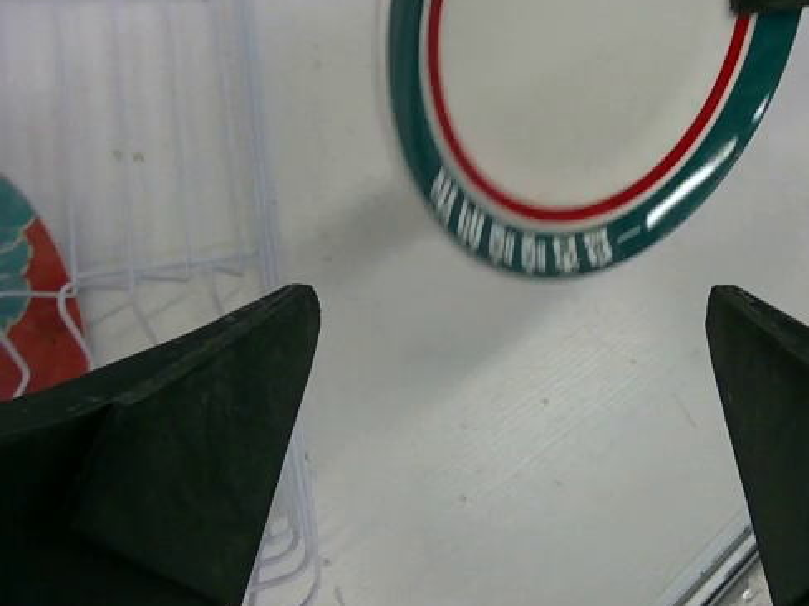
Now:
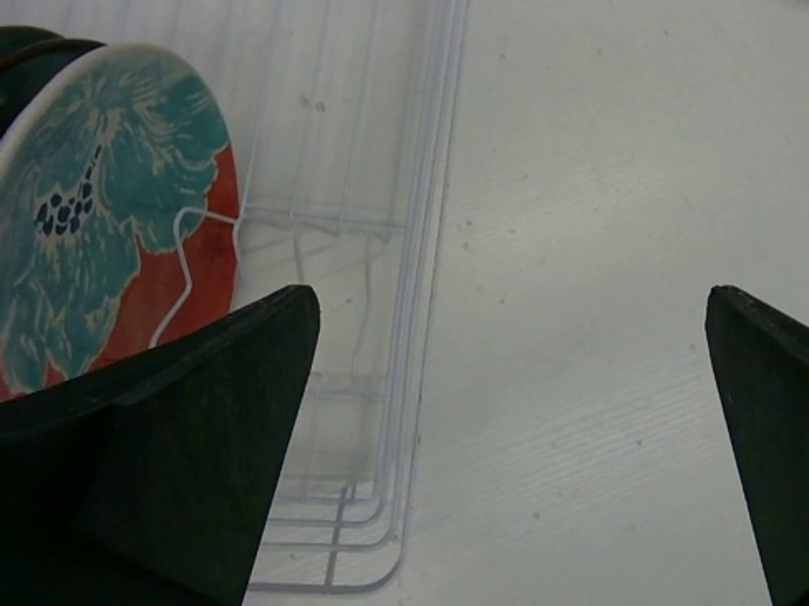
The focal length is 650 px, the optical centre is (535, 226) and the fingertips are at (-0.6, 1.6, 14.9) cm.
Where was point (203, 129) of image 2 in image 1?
[2, 209]
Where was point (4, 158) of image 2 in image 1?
out of view
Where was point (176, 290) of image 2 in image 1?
[12, 382]
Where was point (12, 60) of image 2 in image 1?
out of view
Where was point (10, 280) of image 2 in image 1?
out of view
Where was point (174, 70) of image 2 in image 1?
out of view
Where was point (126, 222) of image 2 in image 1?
out of view
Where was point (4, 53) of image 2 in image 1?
out of view
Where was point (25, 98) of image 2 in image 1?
out of view
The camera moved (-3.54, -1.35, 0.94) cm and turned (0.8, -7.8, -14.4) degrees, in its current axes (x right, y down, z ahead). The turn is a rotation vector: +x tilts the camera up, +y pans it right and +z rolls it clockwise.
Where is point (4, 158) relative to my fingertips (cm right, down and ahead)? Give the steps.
Match in image 1: out of view, so can't triangulate
Depth by eye: about 20.2 cm
Right of the camera: about -16.8 cm
Down from the camera: about -2.2 cm
From the fingertips = (right, down, depth) - fingertips = (-16.8, -2.2, 20.2) - (-0.6, 1.6, 14.9) = (-16.2, -3.8, 5.3) cm
Would the fingertips close on that exact spot? no
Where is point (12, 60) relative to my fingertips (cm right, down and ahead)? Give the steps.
Match in image 1: out of view, so can't triangulate
Depth by eye: about 23.4 cm
Right of the camera: about -19.1 cm
Down from the camera: about -6.1 cm
From the fingertips = (right, down, depth) - fingertips = (-19.1, -6.1, 23.4) - (-0.6, 1.6, 14.9) = (-18.5, -7.7, 8.5) cm
Would the fingertips close on that exact spot? no
